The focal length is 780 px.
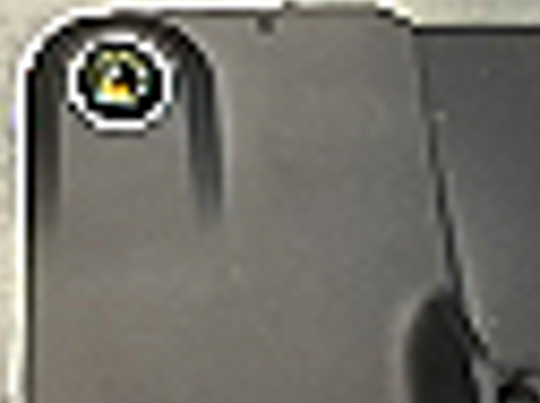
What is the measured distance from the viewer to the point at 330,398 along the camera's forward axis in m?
0.414

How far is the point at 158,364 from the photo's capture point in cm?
42.5

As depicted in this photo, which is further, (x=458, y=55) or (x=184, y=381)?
(x=458, y=55)

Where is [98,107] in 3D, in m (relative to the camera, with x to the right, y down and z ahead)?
(-0.089, -0.051, 0.453)

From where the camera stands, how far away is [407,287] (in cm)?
43.0

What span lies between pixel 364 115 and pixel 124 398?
8.04 inches

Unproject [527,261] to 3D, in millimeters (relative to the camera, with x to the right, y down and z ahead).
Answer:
(161, 38, 472)

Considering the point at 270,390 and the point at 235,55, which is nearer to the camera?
the point at 270,390

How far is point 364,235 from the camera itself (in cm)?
44.1

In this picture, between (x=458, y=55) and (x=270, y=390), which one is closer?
(x=270, y=390)

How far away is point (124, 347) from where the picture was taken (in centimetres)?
42.8

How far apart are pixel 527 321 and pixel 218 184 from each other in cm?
20.1

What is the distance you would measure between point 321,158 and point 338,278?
2.84 inches

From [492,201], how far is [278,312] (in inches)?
6.35

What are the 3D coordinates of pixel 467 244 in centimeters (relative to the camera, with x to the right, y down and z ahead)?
(12.2, 2.7, 47.4)

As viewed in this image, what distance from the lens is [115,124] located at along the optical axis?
45.3 centimetres

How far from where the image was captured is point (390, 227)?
0.442 metres

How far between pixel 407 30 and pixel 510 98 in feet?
0.310

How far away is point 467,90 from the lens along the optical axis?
523 millimetres

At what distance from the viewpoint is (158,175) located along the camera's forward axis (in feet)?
1.479
